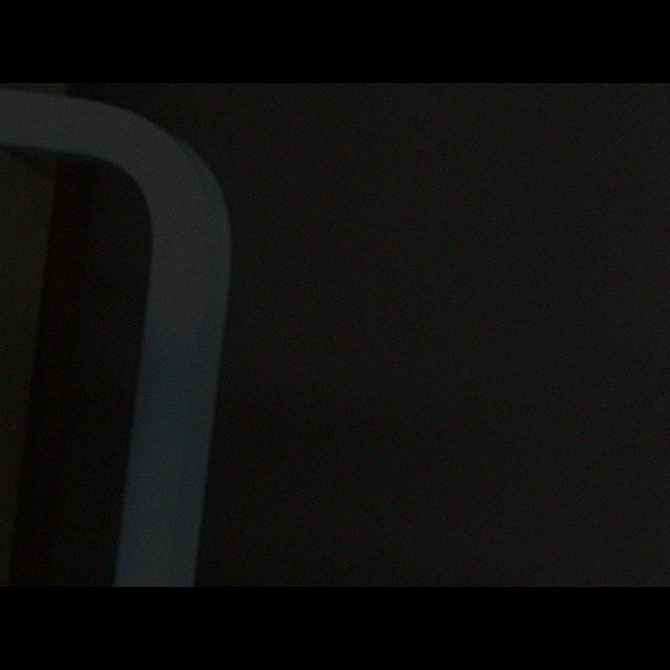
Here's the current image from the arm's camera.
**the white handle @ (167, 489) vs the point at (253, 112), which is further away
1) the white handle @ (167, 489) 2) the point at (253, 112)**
2

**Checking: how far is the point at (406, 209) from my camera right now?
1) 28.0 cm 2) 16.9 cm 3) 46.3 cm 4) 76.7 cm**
1

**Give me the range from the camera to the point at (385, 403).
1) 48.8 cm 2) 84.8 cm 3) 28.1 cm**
3

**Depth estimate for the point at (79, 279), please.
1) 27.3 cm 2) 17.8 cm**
2

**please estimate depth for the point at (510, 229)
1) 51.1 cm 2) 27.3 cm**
2

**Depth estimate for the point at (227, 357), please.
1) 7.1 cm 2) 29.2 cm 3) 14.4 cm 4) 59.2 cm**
2

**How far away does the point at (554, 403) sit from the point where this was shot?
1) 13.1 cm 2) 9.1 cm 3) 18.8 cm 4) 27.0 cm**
4

